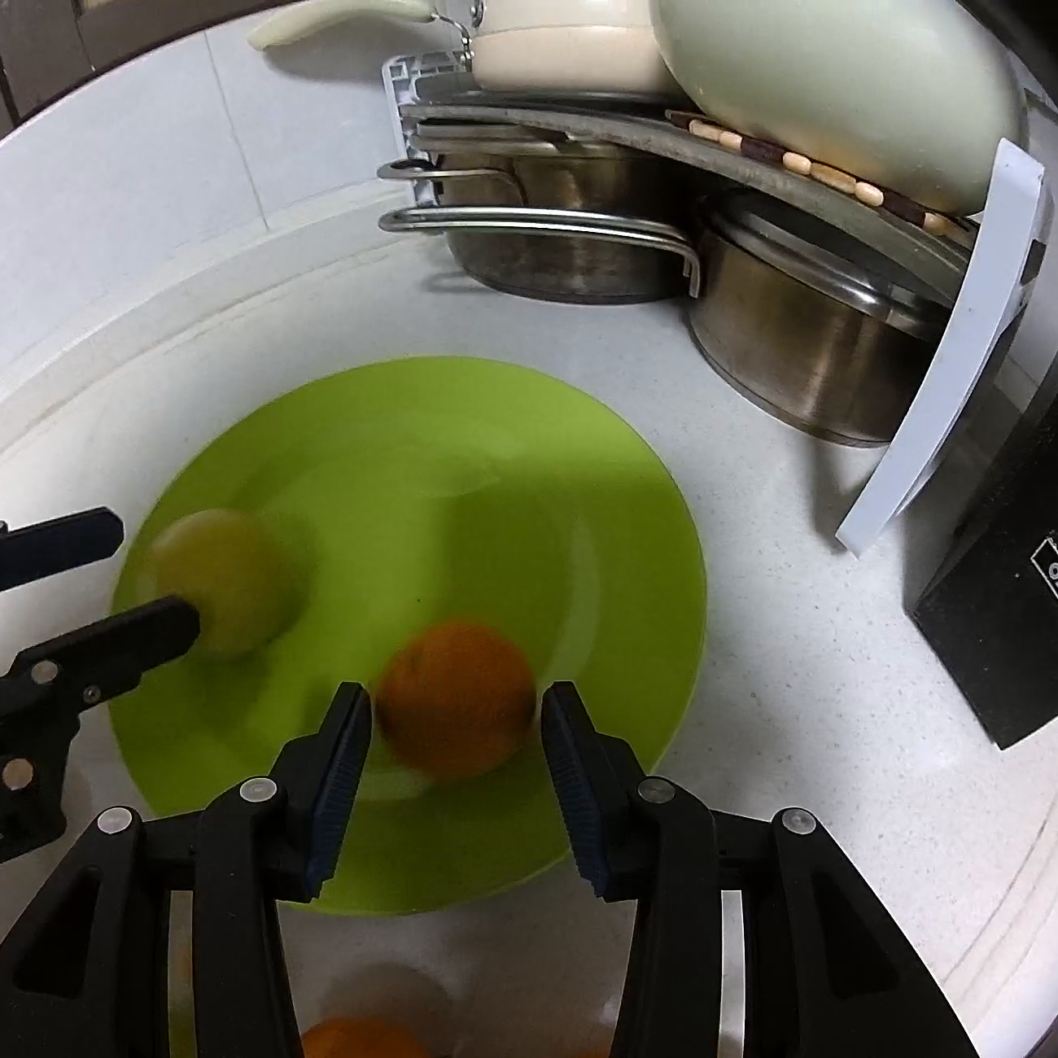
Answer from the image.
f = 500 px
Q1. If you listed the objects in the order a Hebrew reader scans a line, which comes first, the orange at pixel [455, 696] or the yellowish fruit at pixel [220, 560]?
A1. the orange

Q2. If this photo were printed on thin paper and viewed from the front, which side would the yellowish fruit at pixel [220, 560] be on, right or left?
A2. left

